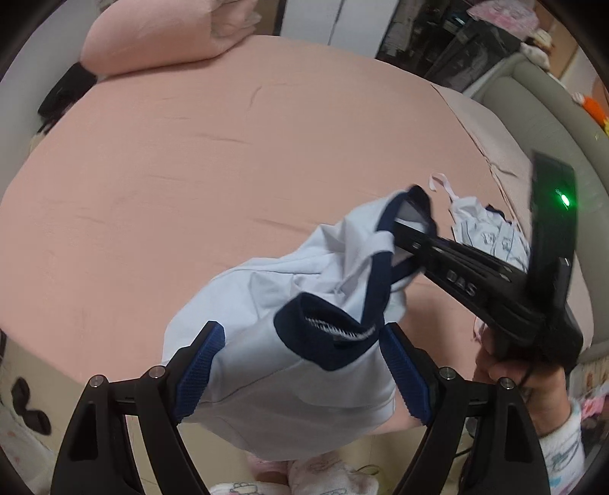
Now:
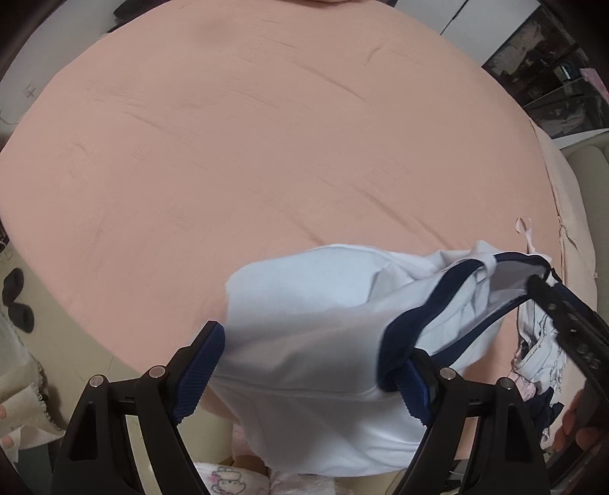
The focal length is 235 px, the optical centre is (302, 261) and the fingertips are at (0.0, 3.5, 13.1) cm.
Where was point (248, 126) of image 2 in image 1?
[167, 200]
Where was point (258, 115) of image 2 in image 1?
[172, 190]
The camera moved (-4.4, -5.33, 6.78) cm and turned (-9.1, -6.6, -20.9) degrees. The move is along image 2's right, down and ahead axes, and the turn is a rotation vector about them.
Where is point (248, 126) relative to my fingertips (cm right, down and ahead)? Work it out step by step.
Match in image 1: (167, 200)
Lens distortion: too large to triangulate
Estimated depth ≈ 23.4 cm
Right of the camera ≈ -6.2 cm
Down from the camera ≈ -15.6 cm
From the fingertips = (right, down, depth) - fingertips = (-6.2, -15.6, 23.4) - (0.0, 3.5, 13.1) = (-6.2, -19.1, 10.3) cm
Between the fingers? no
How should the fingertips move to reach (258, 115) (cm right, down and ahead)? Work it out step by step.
Match in image 1: (172, 190)
Lens distortion: too large to triangulate
Estimated depth ≈ 23.9 cm
Right of the camera ≈ -5.2 cm
Down from the camera ≈ -17.4 cm
From the fingertips = (right, down, depth) - fingertips = (-5.2, -17.4, 23.9) - (0.0, 3.5, 13.1) = (-5.2, -20.9, 10.8) cm
Between the fingers? no
